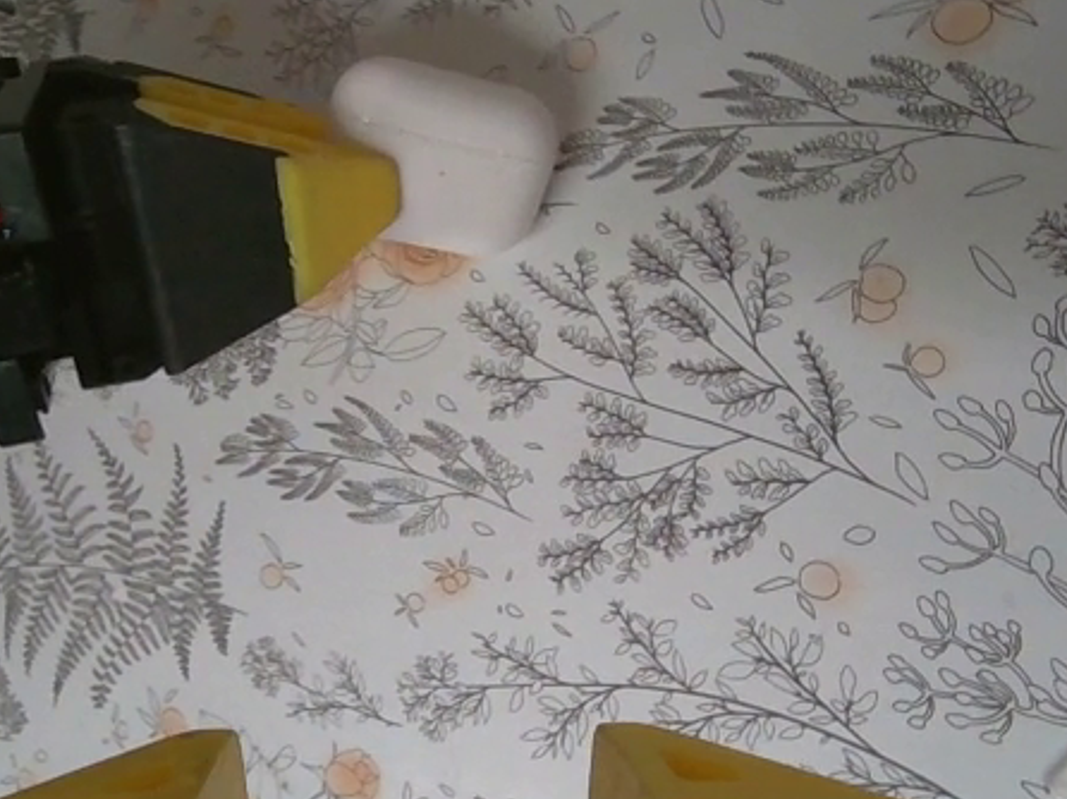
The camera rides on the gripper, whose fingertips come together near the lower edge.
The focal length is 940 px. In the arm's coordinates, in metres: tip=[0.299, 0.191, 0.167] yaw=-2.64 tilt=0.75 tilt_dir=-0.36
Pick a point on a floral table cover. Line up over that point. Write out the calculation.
Floral table cover: pixel (773, 462)
Spot straight below the gripper: (739, 613)
Offset right in the image ≈ 0.011 m
Offset up in the image ≈ 0.036 m
Image right, in the arm's axes = (cos(yaw), sin(yaw)) = (cos(-2.64), sin(-2.64)) = (-0.877, -0.481)
Image up, in the arm's axes = (-sin(yaw), cos(yaw)) = (0.481, -0.877)
Move = offset right × image right + offset up × image up = 0.011 × (-0.877, -0.481) + 0.036 × (0.481, -0.877) = (0.008, -0.037) m
Goal = tip + move = (0.299, 0.191) + (0.008, -0.037) = (0.307, 0.154) m
Distance to move = √(0.008² + (-0.037)²) = 0.038 m
Lined up already (within 0.02 m)? 0.038 ≥ 0.02, so no
